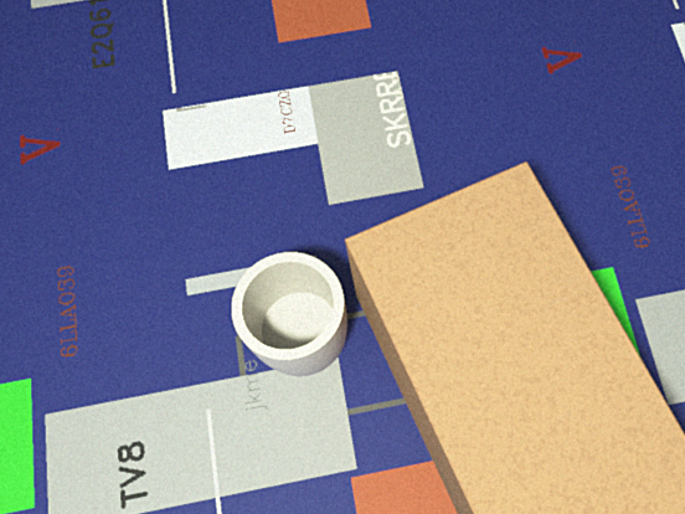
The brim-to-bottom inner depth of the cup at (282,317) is 0.046 metres.
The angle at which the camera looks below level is 69°.
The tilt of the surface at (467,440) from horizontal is 0°.
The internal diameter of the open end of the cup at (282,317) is 0.046 metres.
